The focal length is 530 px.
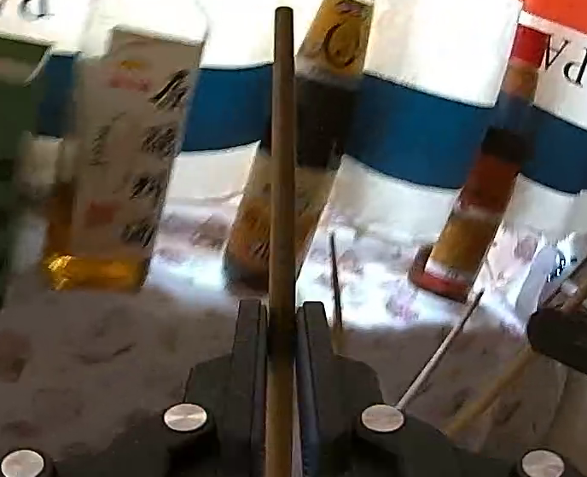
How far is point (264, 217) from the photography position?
36.2 cm

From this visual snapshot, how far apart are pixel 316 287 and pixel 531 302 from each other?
8.90 inches

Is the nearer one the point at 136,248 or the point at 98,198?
the point at 98,198

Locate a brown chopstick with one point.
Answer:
(281, 207)

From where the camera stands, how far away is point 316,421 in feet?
0.28

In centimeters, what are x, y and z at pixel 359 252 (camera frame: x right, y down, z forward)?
(6.2, 1.3, 49.1)

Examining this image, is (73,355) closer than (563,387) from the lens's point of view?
Yes

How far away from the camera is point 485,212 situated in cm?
43.5

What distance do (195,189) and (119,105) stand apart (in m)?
0.12

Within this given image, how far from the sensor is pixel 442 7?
30.3 centimetres

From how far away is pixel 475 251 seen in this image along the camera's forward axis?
449 mm

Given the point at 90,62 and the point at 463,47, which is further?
the point at 463,47

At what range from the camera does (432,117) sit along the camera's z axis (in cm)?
32.9

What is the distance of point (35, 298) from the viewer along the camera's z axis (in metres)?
0.28

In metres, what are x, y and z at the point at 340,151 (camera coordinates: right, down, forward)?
(0.033, -0.060, 0.362)

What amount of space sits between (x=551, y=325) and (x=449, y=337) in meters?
0.21

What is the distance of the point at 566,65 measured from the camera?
0.39 m

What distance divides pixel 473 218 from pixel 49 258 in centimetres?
33.5
